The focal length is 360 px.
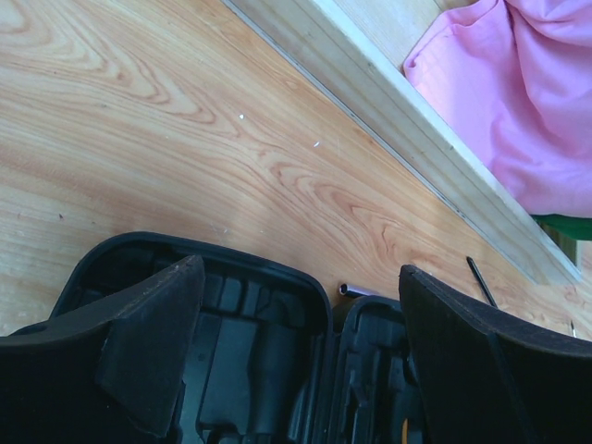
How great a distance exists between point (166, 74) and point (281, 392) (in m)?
0.200

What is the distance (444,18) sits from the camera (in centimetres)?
41.0

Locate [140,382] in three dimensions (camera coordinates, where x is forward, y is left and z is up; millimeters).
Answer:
(93, 42, -41)

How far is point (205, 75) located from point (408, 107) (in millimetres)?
150

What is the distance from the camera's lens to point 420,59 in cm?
36.3

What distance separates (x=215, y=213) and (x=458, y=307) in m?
0.158

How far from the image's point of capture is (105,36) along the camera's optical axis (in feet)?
0.641

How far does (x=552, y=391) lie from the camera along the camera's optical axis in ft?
0.188

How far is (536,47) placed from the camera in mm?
393

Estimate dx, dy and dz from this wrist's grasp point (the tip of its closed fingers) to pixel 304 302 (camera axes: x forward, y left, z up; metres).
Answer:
(0.075, -0.003, -0.029)

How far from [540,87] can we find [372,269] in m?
0.302

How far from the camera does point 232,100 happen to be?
0.238 metres

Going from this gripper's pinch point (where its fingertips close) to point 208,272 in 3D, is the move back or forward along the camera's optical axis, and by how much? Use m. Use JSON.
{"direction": "forward", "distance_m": 0.051}

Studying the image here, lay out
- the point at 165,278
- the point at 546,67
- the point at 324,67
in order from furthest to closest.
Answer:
1. the point at 546,67
2. the point at 324,67
3. the point at 165,278

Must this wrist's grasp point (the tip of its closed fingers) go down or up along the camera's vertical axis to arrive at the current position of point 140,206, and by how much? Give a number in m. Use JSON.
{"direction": "up", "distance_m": 0.029}

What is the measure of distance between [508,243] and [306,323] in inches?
11.68

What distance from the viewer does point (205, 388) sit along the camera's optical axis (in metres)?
0.184

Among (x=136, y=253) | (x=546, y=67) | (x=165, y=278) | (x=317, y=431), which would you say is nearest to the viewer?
(x=165, y=278)

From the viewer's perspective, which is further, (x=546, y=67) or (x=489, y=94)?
(x=489, y=94)

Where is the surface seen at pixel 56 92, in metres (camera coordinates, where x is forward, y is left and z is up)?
(0.178, 0.122, 0.066)

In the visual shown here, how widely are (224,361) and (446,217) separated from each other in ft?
0.897

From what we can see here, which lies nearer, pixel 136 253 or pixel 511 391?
pixel 511 391

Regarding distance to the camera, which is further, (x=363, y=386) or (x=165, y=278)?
(x=363, y=386)

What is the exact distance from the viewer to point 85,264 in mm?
157

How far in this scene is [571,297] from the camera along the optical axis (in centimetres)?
55.1

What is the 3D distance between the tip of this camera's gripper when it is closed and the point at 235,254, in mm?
64

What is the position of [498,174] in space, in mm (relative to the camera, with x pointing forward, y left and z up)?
(408, -223, 58)
